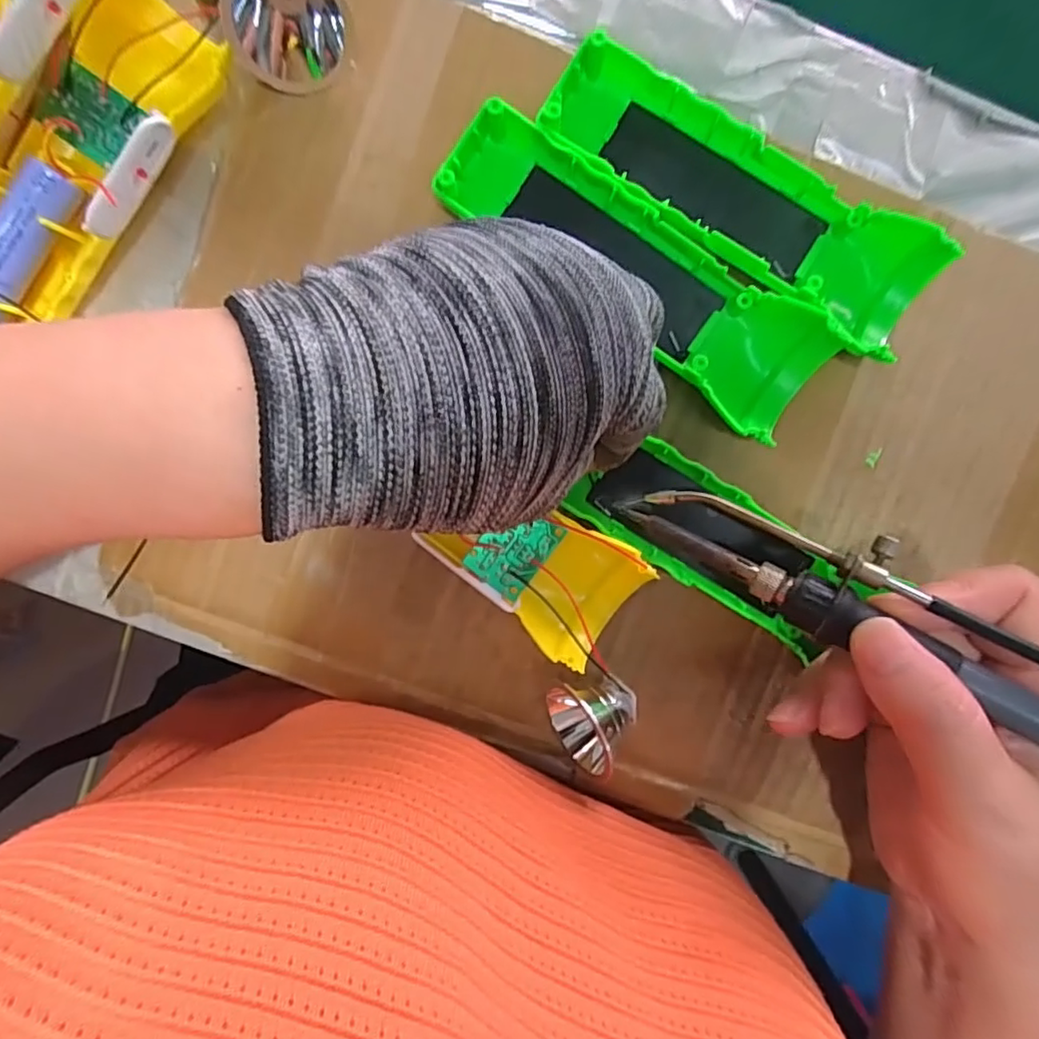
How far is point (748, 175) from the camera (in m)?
0.222
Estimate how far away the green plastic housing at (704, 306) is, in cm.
23.6
